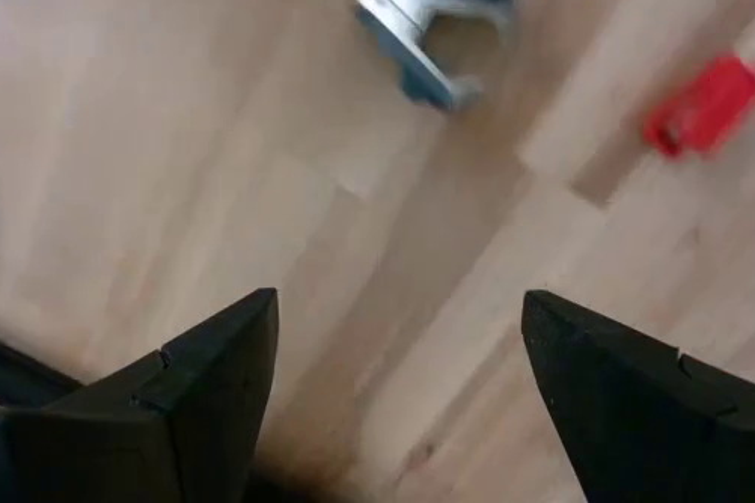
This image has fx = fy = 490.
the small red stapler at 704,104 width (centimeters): 2
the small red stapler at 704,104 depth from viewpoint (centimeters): 17
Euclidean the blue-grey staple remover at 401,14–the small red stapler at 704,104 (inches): 4
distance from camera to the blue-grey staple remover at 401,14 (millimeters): 172
